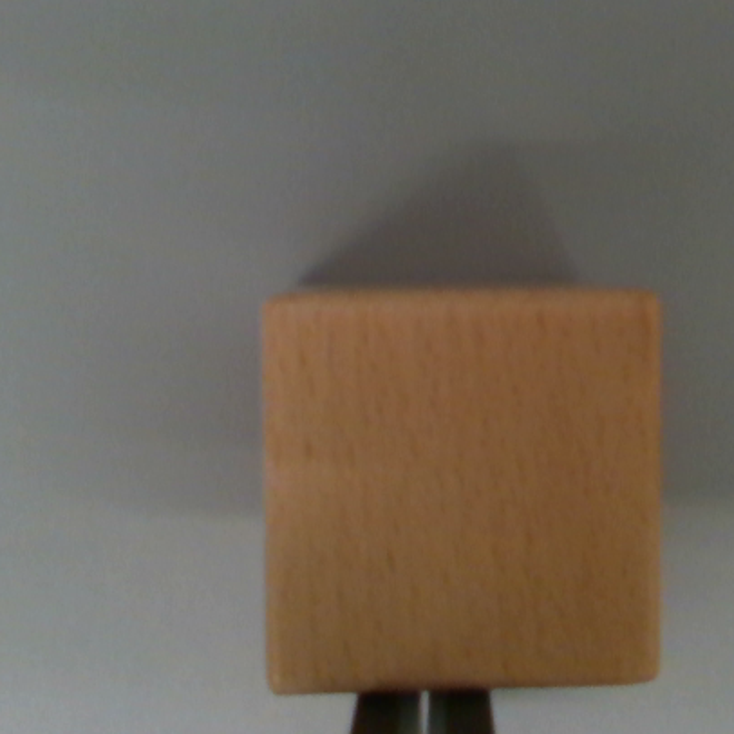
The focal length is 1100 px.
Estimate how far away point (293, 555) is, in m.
0.119
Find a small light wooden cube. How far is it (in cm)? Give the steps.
Pixel: (463, 436)
Opposite edges: (461, 290), (464, 686)
Size in the image = sqrt((464 - 461)**2 + (686 - 290)**2) = 396 px
Real size ~ 4.3 cm
Distance = focal length * real size / size in the image = 1100 * 4.3 / 396 = 11.9 cm
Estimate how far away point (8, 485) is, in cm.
15.6
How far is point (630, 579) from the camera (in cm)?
11.9
